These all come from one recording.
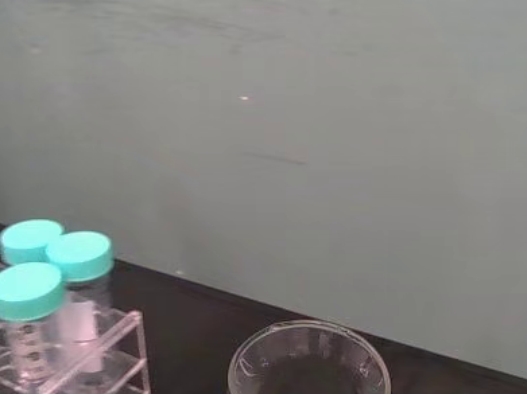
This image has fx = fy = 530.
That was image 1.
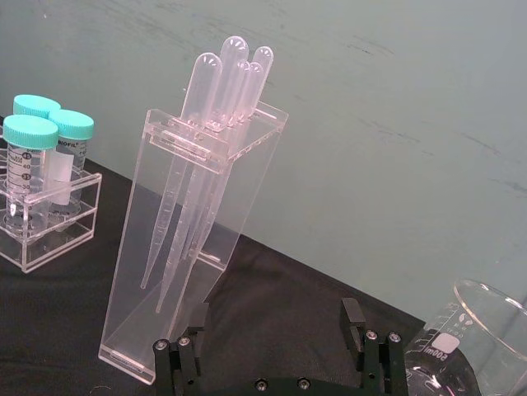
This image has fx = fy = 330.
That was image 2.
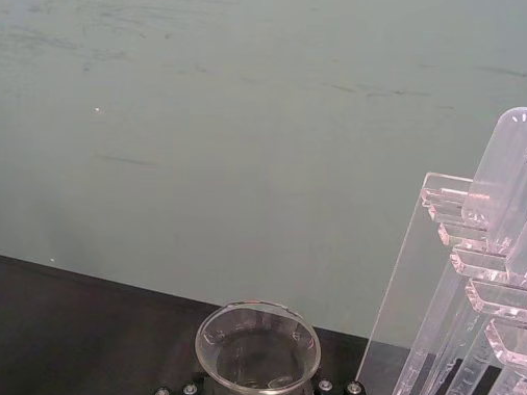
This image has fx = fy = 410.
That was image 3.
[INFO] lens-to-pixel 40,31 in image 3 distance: 67.2 cm
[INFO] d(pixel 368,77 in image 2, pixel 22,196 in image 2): 61.8 cm
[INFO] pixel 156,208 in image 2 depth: 18.0 cm
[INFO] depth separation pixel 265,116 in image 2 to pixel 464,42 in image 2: 31.4 cm
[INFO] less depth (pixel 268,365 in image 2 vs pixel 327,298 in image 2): pixel 268,365 in image 2
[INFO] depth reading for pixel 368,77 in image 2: 65.3 cm
